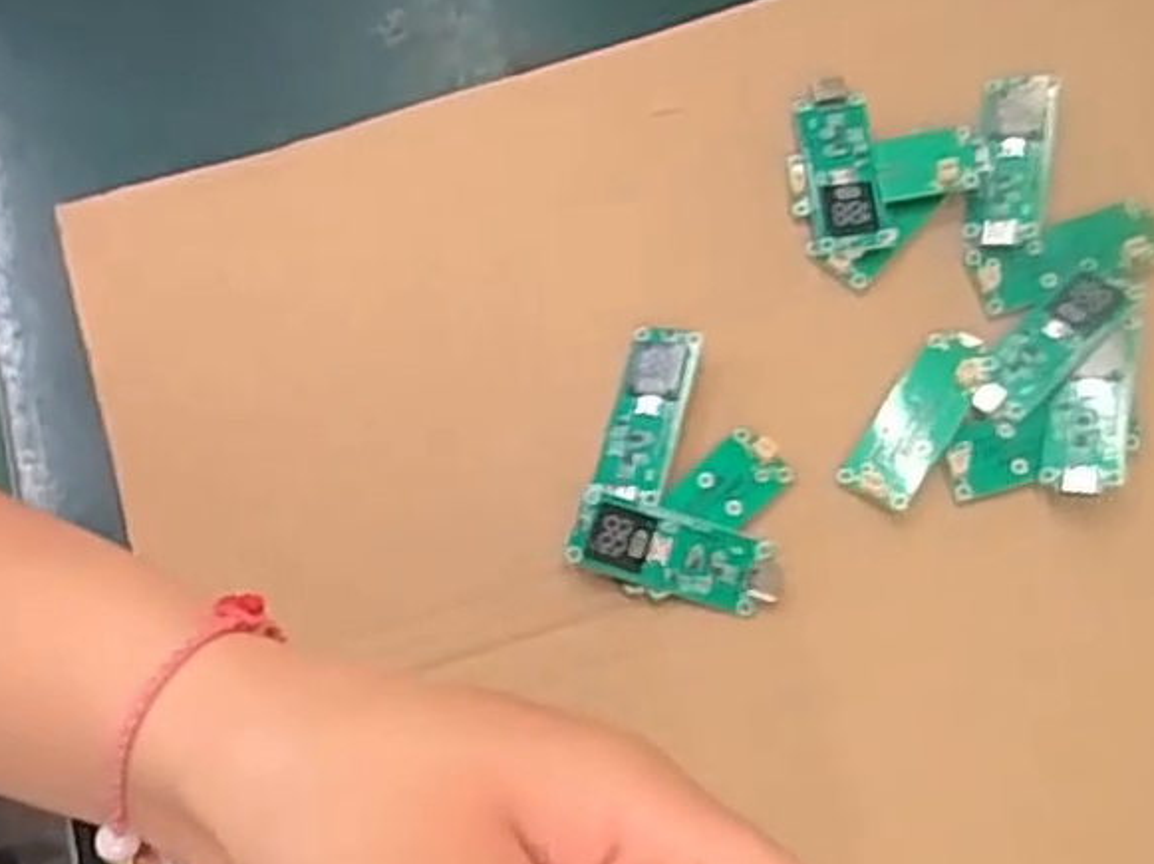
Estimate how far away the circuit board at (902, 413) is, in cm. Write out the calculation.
Edges: (973, 335), (866, 501)
Physical span ≈ 5.0 cm
Span in the image = sqrt((973 - 866)^2 + (501 - 335)^2) = 197 px
Focal length ≈ 1250 px
Depth = focal length * physical span / span in the image = 1250 * 5.0 / 197 = 31.7 cm
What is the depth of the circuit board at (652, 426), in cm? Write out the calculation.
Edges: (669, 328), (624, 501)
Physical span ≈ 4.5 cm
Span in the image = sqrt((669 - 624)^2 + (501 - 328)^2) = 179 px
Depth = focal length * physical span / span in the image = 1250 * 4.5 / 179 = 31.4 cm
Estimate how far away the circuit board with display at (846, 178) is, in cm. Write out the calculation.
Edges: (822, 83), (851, 250)
Physical span ≈ 4.5 cm
Span in the image = sqrt((851 - 822)^2 + (250 - 83)^2) = 169 px
Depth = focal length * physical span / span in the image = 1250 * 4.5 / 169 = 33.3 cm
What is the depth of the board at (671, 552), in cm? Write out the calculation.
Edges: (572, 525), (776, 592)
Physical span ≈ 5.2 cm
Span in the image = sqrt((776 - 572)^2 + (592 - 525)^2) = 215 px
Depth = focal length * physical span / span in the image = 1250 * 5.2 / 215 = 30.2 cm
